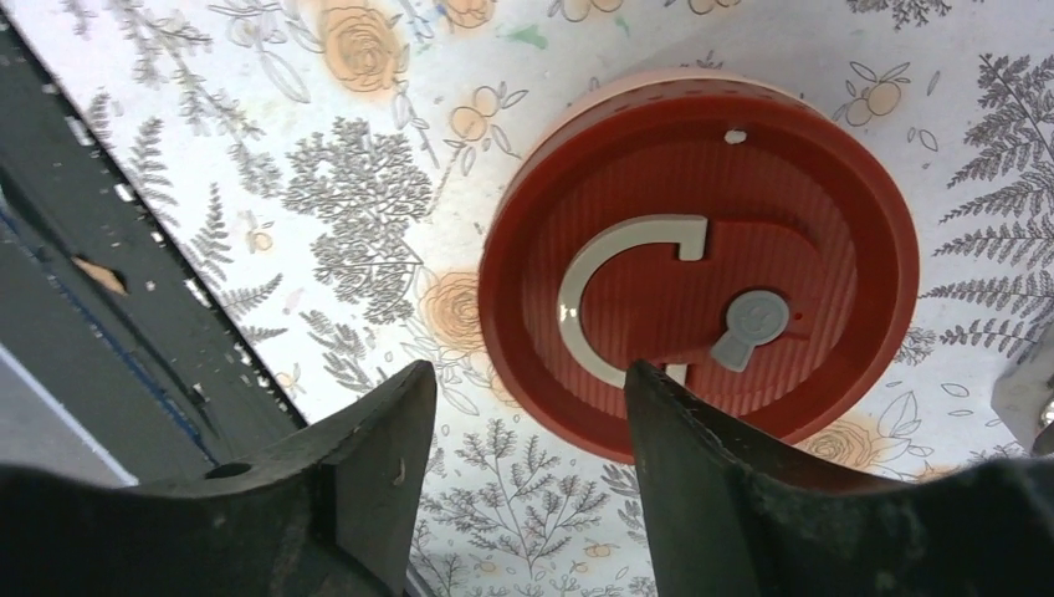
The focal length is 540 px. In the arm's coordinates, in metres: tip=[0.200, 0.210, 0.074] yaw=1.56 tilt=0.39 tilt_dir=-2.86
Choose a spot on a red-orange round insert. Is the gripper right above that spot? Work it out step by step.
Red-orange round insert: pixel (704, 268)
Where the gripper would land: (534, 344)
Offset right in the picture ≈ 0.045 m
Offset up in the picture ≈ 0.028 m
Picture right, in the arm's axes = (cos(yaw), sin(yaw)) = (cos(1.56), sin(1.56)) = (0.011, 1.000)
Picture up, in the arm's axes = (-sin(yaw), cos(yaw)) = (-1.000, 0.011)
Move = offset right × picture right + offset up × picture up = 0.045 × (0.011, 1.000) + 0.028 × (-1.000, 0.011) = (-0.028, 0.045) m
Goal = tip + move = (0.200, 0.210) + (-0.028, 0.045) = (0.172, 0.255) m
Length of the move = √((-0.028)² + 0.045²) = 0.053 m
Lined up (within 0.02 m)? 0.053 ≥ 0.02, so no
